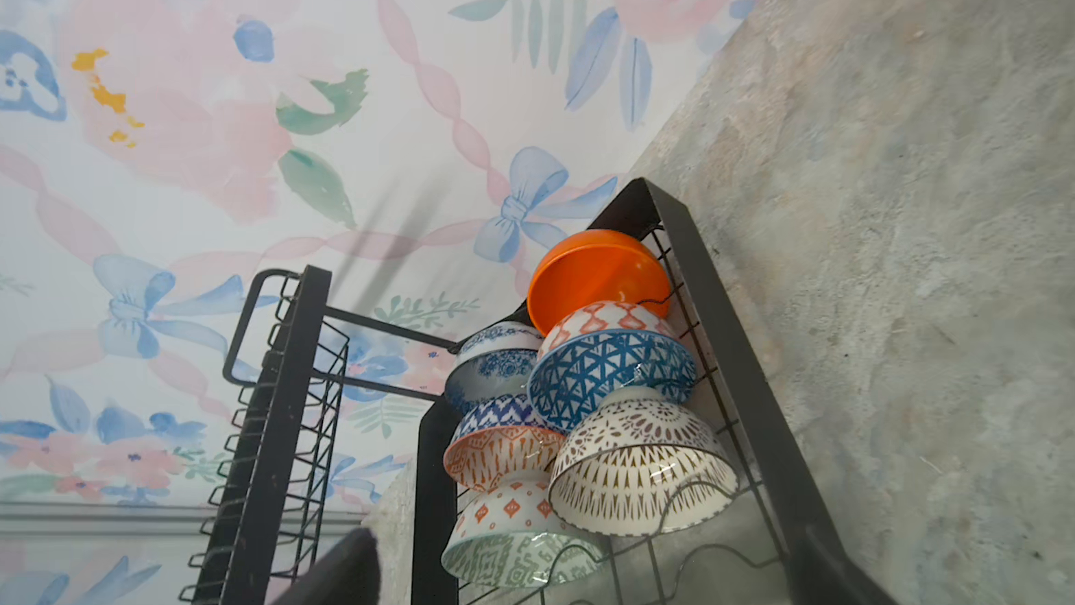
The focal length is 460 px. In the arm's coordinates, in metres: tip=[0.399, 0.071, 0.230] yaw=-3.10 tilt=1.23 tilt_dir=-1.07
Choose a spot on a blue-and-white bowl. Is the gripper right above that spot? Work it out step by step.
Blue-and-white bowl: pixel (602, 361)
Going straight down, the gripper lands at: (942, 566)
Gap right in the picture ~ -0.121 m
Gap up in the picture ~ 0.109 m
Picture right, in the arm's axes = (cos(yaw), sin(yaw)) = (cos(-3.10), sin(-3.10)) = (-0.999, -0.042)
Picture up, in the arm's axes = (-sin(yaw), cos(yaw)) = (0.042, -0.999)
Move = gap right * picture right + gap up * picture up = -0.121 * (-0.999, -0.042) + 0.109 * (0.042, -0.999) = (0.125, -0.104) m
Goal = tip + move = (0.399, 0.071) + (0.125, -0.104) = (0.524, -0.033) m
Distance to move = sqrt(0.125**2 + (-0.104)**2) = 0.163 m
Lined up (within 0.02 m)? 0.163 >= 0.02, so no
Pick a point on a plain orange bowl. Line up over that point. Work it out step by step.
Plain orange bowl: pixel (598, 264)
Going straight down, the gripper lands at: (942, 566)
Gap right in the picture ~ -0.142 m
Gap up in the picture ~ 0.198 m
Picture right, in the arm's axes = (cos(yaw), sin(yaw)) = (cos(-3.10), sin(-3.10)) = (-0.999, -0.042)
Picture up, in the arm's axes = (-sin(yaw), cos(yaw)) = (0.042, -0.999)
Move = gap right * picture right + gap up * picture up = -0.142 * (-0.999, -0.042) + 0.198 * (0.042, -0.999) = (0.150, -0.192) m
Goal = tip + move = (0.399, 0.071) + (0.150, -0.192) = (0.549, -0.121) m
Distance to move = sqrt(0.150**2 + (-0.192)**2) = 0.244 m
Lined up already (within 0.02 m)? 0.244 >= 0.02, so no
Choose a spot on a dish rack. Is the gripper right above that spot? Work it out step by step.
Dish rack: pixel (744, 587)
Going straight down, the gripper lands at: (942, 566)
Gap right in the picture ~ -0.107 m
Gap up in the picture ~ -0.008 m
Picture right, in the arm's axes = (cos(yaw), sin(yaw)) = (cos(-3.10), sin(-3.10)) = (-0.999, -0.042)
Picture up, in the arm's axes = (-sin(yaw), cos(yaw)) = (0.042, -0.999)
Move = gap right * picture right + gap up * picture up = -0.107 * (-0.999, -0.042) + (-0.008) * (0.042, -0.999) = (0.107, 0.012) m
Goal = tip + move = (0.399, 0.071) + (0.107, 0.012) = (0.506, 0.083) m
Distance to move = sqrt(0.107**2 + 0.012**2) = 0.108 m
Lined up (within 0.02 m)? 0.108 >= 0.02, so no
